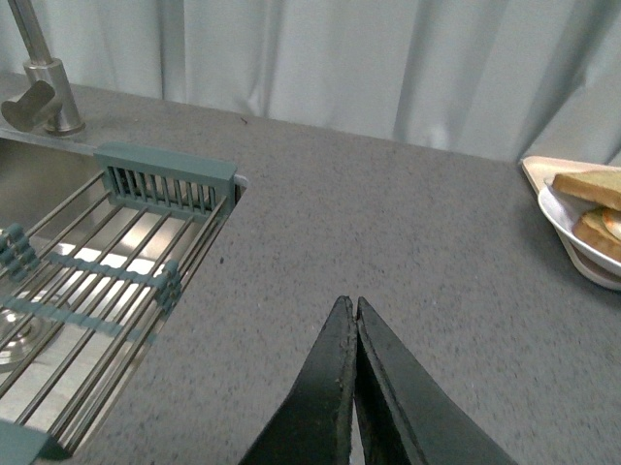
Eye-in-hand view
### Is the surface at x=266, y=308 or the sink at x=58, y=194 the nearer one?
surface at x=266, y=308

### depth check: the surface at x=254, y=348 beyond the tap at x=40, y=88?
no

### Depth of the surface at x=609, y=254 from the viewer, in millimetres? Roughly is fine. Digits only.
403

### From the camera's point of view, is the surface at x=277, y=238 or the surface at x=169, y=402 farther away?
surface at x=277, y=238

